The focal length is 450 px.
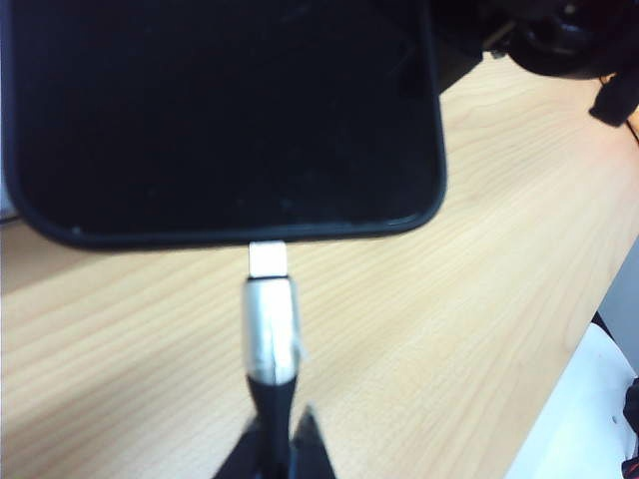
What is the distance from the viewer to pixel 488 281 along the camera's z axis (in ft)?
0.998

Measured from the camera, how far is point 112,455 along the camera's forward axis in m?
0.138

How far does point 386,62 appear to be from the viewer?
96mm

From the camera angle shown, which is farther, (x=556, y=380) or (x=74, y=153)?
(x=556, y=380)

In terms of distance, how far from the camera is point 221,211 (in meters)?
0.079

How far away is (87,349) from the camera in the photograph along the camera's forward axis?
0.474ft

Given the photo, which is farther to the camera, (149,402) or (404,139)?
(149,402)

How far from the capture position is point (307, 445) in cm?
8.0

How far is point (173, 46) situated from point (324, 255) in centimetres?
15.1

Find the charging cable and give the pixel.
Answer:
(270,329)

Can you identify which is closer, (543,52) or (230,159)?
(230,159)

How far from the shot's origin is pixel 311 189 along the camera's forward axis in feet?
0.280

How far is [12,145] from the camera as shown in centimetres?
6.9

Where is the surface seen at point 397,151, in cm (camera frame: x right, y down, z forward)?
(1.4, -1.9, 9.4)

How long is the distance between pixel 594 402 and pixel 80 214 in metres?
0.359

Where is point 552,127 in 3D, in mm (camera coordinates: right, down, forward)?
(249, -126, 506)
